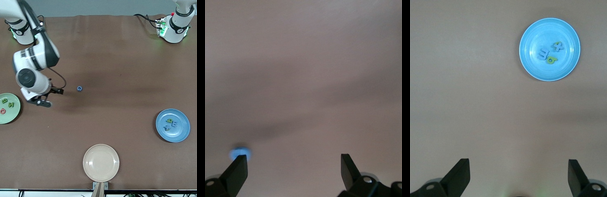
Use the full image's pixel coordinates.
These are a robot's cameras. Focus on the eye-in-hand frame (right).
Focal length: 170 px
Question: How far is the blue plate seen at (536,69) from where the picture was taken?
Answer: About 57.9 cm.

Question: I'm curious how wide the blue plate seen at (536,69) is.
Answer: About 20.1 cm.

